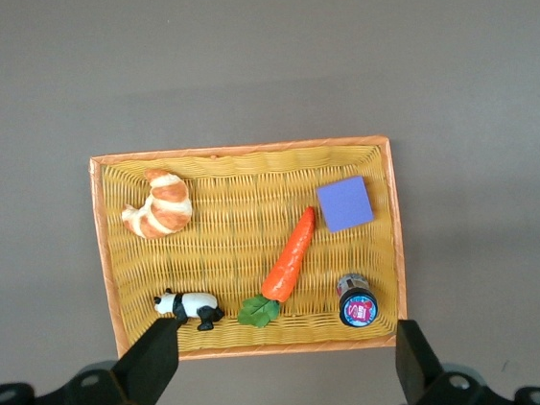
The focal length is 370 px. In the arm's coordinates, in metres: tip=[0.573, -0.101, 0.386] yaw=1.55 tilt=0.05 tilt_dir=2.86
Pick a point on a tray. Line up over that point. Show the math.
Tray: at (104, 246)
Spot straight below the gripper: (299, 235)
Gap right in the picture ≈ -0.260 m
Gap up in the picture ≈ -0.005 m
Picture right, in the arm's axes = (cos(yaw), sin(yaw)) = (cos(1.55), sin(1.55)) = (0.021, 1.000)
Picture up, in the arm's axes = (-sin(yaw), cos(yaw)) = (-1.000, 0.021)
Move = gap right × picture right + gap up × picture up = -0.260 × (0.021, 1.000) + (-0.005) × (-1.000, 0.021) = (0.000, -0.260) m
Target = tip + move = (0.573, -0.101) + (0.000, -0.260) = (0.573, -0.361) m
Length of the move = √(0.000² + (-0.260)²) = 0.260 m
Lined up to begin with (within 0.02 m)? 0.260 ≥ 0.02, so no
